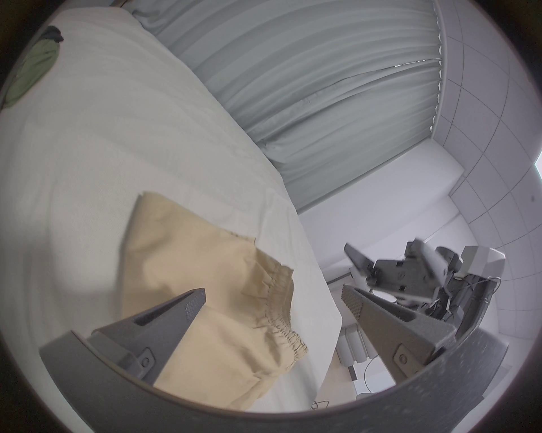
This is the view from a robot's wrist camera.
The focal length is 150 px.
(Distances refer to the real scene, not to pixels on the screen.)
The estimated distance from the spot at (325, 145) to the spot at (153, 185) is 60 inches.
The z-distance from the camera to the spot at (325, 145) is 52 inches.
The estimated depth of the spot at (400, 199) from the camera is 62 inches.
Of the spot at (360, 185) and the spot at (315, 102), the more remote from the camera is the spot at (360, 185).
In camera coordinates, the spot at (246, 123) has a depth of 41 inches.
